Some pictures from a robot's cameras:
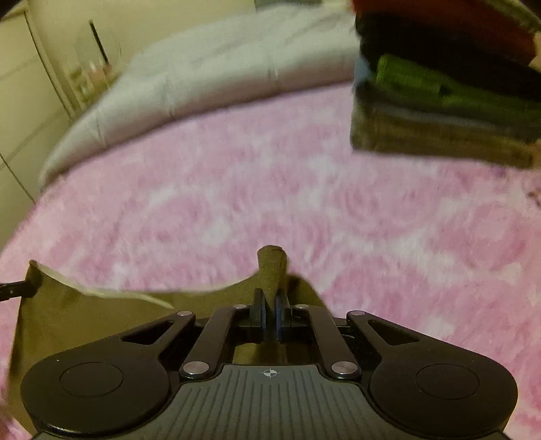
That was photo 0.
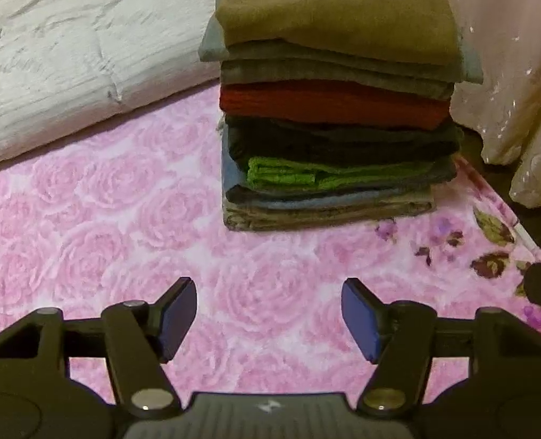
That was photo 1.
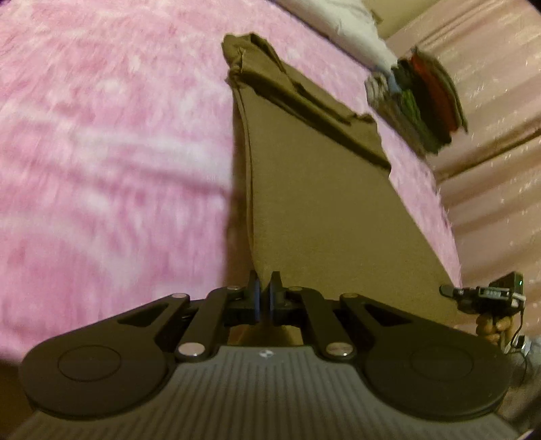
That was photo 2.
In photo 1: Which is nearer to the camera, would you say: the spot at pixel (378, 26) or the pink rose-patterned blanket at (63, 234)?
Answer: the spot at pixel (378, 26)
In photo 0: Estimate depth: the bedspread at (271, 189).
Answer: 331 mm
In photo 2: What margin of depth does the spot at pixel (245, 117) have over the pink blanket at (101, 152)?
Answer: 103 mm
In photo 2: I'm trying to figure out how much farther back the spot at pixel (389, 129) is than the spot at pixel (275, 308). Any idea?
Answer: 598 mm
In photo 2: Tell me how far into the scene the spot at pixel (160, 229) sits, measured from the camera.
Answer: 189 mm
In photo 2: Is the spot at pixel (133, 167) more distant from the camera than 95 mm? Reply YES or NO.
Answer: YES
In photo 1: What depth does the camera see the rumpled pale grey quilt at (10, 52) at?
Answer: 739 mm
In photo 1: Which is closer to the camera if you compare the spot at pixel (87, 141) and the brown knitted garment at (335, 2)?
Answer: the brown knitted garment at (335, 2)
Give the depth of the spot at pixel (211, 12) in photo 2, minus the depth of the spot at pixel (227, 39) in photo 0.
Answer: -456 mm
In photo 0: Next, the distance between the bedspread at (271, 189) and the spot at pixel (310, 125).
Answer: 170 mm
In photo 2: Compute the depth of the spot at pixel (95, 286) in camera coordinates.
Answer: 144 mm
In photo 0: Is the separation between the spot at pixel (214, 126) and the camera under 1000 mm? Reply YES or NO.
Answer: YES
